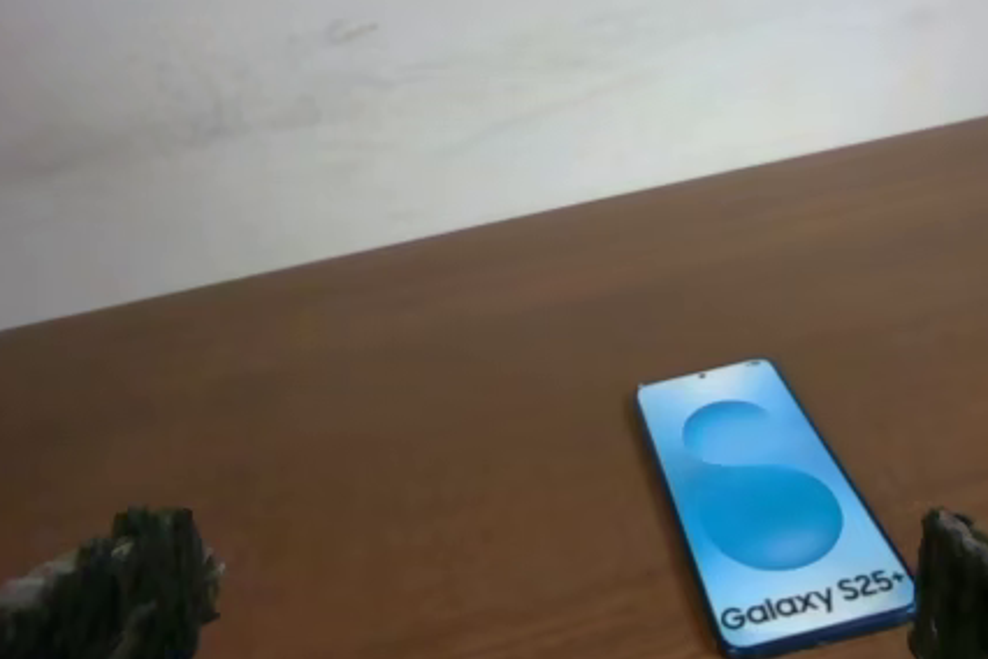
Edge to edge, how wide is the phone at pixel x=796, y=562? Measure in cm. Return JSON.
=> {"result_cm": 7.3}
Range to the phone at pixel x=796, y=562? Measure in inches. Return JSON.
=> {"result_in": 11.4}
